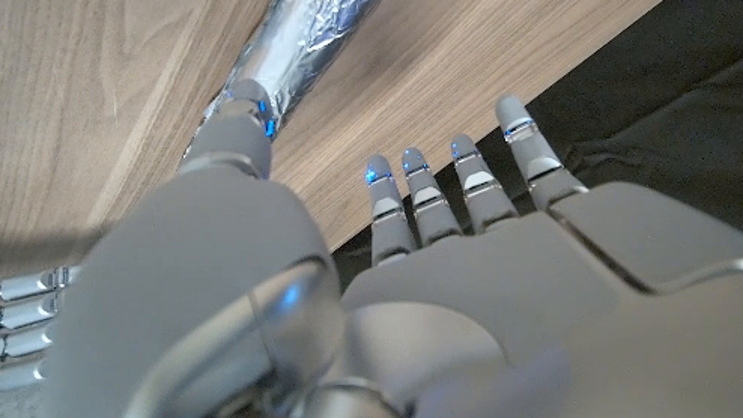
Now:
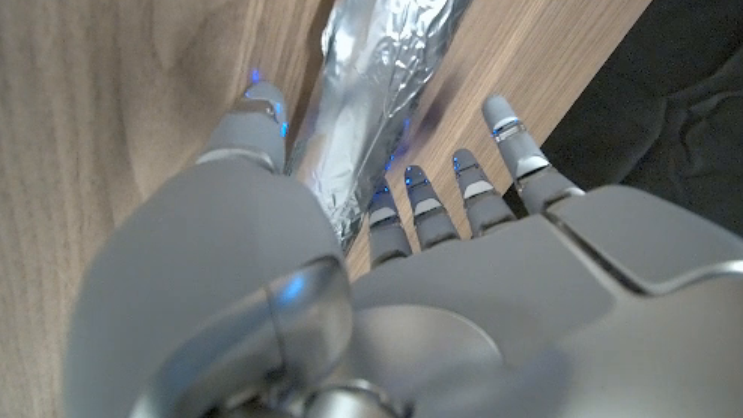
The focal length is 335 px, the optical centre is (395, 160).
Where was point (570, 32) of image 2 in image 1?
[499, 56]
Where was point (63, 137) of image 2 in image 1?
out of view
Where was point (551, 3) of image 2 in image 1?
[480, 26]
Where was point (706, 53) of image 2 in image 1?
[605, 117]
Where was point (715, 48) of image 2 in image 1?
[611, 115]
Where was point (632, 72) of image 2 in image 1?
[554, 113]
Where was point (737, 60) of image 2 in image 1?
[621, 130]
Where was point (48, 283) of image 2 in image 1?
[45, 72]
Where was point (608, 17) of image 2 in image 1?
[537, 58]
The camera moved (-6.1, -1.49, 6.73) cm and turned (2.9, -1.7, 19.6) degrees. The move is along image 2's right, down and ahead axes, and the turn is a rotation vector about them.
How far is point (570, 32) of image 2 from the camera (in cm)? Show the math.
Same point in image 1: (499, 56)
Lens distortion: small, but non-square pixels can throw off triangulation
Estimated depth ≈ 26.4 cm
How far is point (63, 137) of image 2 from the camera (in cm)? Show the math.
Same point in image 1: out of view, so can't triangulate
Estimated depth ≈ 11.7 cm
